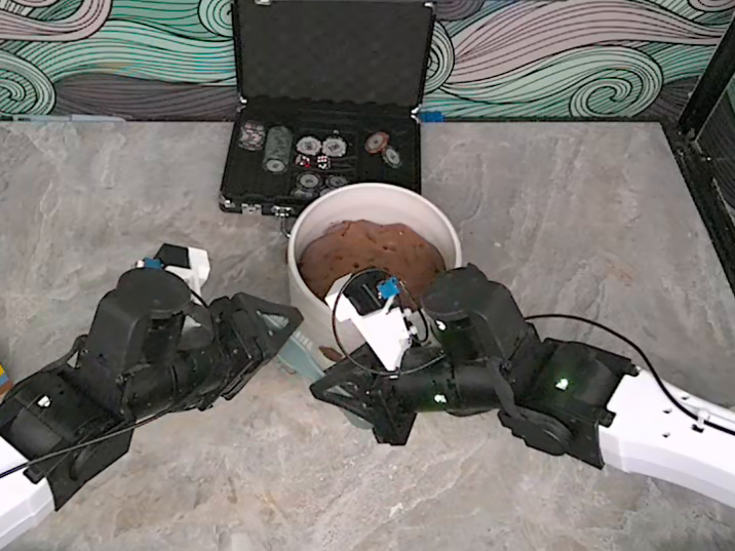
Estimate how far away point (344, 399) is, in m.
0.707
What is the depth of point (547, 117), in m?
1.271
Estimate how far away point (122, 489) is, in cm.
85.7
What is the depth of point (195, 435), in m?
0.896
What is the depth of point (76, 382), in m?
0.572
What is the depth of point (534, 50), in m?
1.182
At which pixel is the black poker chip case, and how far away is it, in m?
(331, 87), 1.179 m
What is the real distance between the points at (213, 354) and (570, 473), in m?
0.490
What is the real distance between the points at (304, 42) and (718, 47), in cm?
64.5
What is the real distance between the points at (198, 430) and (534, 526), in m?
0.399
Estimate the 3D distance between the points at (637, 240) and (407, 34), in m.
0.454
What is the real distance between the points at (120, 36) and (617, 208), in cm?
80.2
